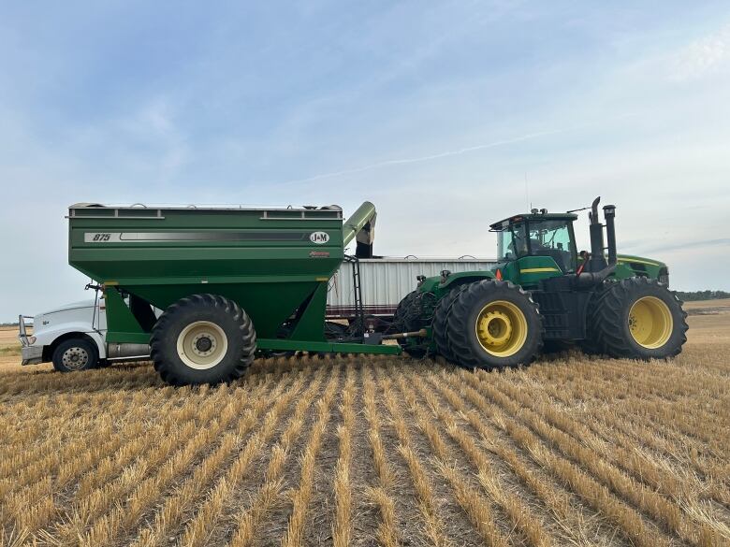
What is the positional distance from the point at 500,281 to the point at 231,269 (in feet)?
12.5

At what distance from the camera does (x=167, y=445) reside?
3477 mm

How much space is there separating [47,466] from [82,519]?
1.09 meters

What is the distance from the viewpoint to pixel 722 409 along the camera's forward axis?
4.23m

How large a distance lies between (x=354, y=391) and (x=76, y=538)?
347 cm

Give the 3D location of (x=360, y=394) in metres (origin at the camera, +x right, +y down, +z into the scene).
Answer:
(-0.05, 1.39, 5.44)

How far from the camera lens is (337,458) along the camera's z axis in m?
3.29

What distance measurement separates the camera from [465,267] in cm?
1384

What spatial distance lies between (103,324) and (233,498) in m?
7.14

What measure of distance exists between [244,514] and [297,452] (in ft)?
3.61

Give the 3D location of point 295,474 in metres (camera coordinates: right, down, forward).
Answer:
(-0.44, 1.28, 3.01)

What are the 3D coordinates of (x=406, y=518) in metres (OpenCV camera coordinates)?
(0.21, 1.25, 2.42)

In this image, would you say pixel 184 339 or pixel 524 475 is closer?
pixel 524 475

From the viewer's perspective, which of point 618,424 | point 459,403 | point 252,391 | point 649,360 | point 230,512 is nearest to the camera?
point 230,512

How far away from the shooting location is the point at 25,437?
3.94 meters

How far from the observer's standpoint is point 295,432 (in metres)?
3.83

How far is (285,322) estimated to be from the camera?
23.9 ft

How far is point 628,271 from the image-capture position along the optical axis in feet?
28.2

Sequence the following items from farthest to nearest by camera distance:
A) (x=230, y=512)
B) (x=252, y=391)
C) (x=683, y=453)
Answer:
(x=252, y=391), (x=683, y=453), (x=230, y=512)

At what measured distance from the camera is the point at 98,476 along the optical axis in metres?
2.94

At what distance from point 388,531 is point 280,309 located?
4837 millimetres

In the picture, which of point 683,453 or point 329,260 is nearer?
point 683,453

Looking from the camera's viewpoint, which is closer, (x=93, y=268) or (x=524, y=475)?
(x=524, y=475)
